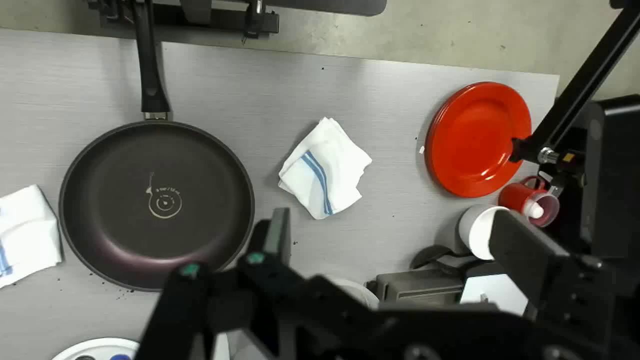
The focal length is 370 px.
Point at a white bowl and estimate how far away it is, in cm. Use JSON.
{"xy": [478, 230], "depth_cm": 81.9}
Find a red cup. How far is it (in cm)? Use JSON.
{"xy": [519, 195], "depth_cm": 82.7}
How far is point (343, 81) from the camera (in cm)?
71.4
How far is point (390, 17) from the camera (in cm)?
160.6
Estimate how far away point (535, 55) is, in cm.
184.4
